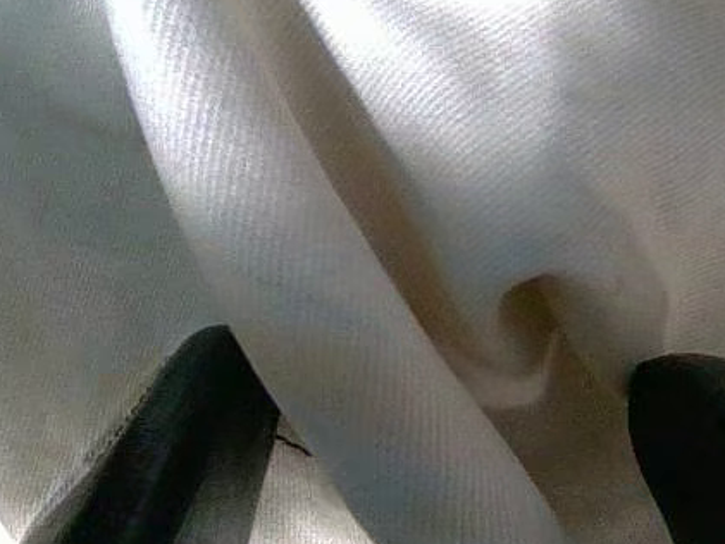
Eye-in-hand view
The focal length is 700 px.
Q: Of the two, the spot at [23, 52] and the spot at [605, 143], which one is farther back? Answer in JSON.
A: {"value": "spot at [23, 52]"}
Q: What is the depth value of the spot at [267, 148] (cm)? Answer in JSON.
A: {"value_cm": 7.1}
Q: How far does the spot at [295, 403] lie from the point of view of this shot (cm)? Answer in JSON.
A: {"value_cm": 7.3}
Q: does the spot at [181, 37] sit further than 5 centimetres away from the lens
Answer in JSON.
A: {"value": true}
Q: I'm wondering how far the spot at [23, 52] is from the spot at [267, 148]. In cm, please. Answer in JSON.
A: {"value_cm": 5.5}
Q: How far away does the spot at [672, 453] sit from the point where this was shot (cm)? Answer in JSON.
A: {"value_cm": 8.3}
